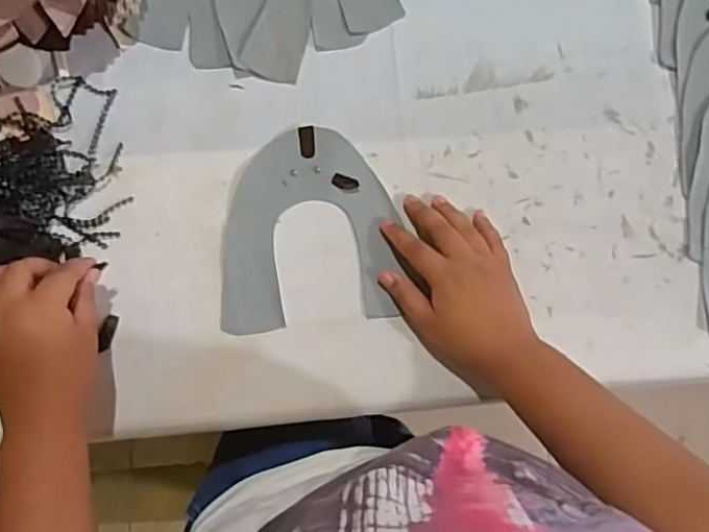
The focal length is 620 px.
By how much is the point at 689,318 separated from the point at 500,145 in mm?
205

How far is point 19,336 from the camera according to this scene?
369 millimetres

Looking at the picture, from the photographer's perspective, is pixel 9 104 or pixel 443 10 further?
pixel 443 10

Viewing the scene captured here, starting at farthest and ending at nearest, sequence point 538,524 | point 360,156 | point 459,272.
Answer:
point 360,156
point 459,272
point 538,524

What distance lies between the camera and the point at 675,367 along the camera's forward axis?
504 millimetres

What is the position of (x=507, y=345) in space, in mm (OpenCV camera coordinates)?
(107, 56, 446)

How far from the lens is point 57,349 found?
0.38 meters

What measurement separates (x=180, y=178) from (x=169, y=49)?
0.389 ft

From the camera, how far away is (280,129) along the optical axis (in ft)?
1.71

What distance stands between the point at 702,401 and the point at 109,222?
1.25 m

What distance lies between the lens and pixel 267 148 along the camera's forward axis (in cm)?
51.4

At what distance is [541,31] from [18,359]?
0.49m

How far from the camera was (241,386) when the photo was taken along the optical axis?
1.535ft

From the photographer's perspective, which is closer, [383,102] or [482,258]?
[482,258]

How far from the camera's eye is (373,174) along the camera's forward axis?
51.7 cm

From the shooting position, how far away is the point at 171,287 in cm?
48.2

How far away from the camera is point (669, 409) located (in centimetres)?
127.8

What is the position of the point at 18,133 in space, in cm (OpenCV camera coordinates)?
(-27.6, -10.9, 48.9)

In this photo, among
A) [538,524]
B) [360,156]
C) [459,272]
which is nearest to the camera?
[538,524]

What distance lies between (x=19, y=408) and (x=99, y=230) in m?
0.17

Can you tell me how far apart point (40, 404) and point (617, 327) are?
1.402 feet

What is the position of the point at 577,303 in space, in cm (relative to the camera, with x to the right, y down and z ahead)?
(17.8, 3.0, 51.2)

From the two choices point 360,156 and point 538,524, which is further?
point 360,156
